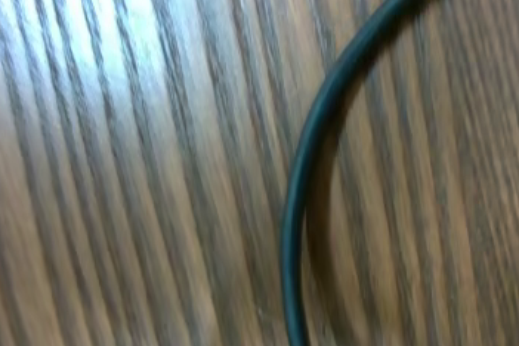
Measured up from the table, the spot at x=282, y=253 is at 0.0 cm.
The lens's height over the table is 9.5 cm.
